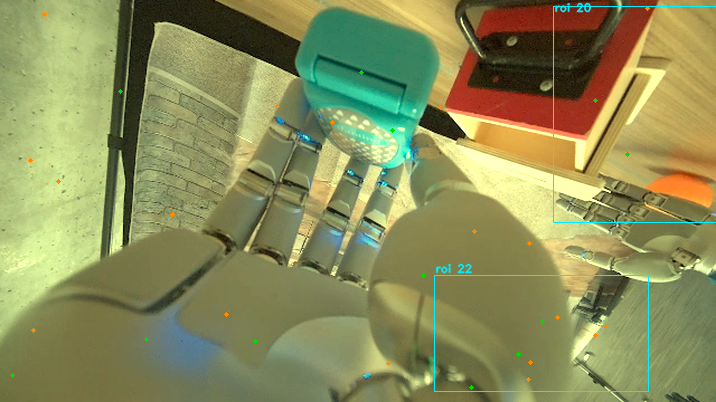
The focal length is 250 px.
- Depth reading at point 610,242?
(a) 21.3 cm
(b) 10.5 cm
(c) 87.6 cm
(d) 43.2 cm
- c
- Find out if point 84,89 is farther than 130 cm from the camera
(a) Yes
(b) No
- b
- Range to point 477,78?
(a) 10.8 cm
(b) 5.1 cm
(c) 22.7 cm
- c
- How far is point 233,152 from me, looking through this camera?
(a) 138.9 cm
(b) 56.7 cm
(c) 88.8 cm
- b
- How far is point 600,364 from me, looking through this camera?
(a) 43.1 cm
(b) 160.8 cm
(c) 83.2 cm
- b
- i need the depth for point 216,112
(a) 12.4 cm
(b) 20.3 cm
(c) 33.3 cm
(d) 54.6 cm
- d
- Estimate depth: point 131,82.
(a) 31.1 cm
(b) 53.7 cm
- b
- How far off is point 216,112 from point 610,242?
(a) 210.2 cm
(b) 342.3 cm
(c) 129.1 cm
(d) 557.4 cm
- c
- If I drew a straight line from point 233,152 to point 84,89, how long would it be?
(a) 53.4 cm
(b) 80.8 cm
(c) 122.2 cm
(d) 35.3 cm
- d
